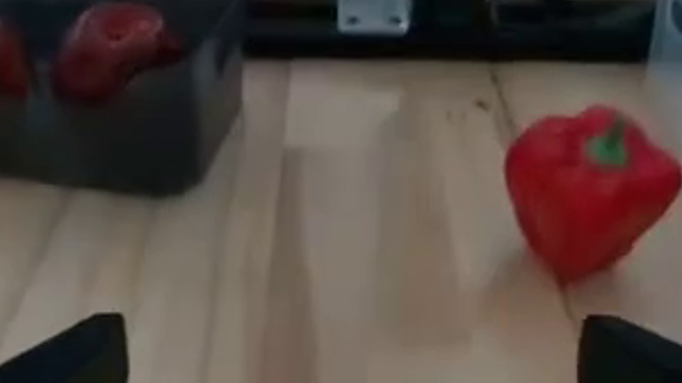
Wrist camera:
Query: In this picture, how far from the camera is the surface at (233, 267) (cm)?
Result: About 36.1cm.
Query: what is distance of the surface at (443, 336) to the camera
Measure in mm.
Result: Roughly 329mm from the viewpoint.
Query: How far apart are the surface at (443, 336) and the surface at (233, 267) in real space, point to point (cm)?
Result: Around 10.7cm.
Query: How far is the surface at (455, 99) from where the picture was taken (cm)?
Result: 49.4cm from the camera.
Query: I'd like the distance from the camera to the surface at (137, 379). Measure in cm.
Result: The depth is 30.4cm.
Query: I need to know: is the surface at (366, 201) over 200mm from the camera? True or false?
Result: True
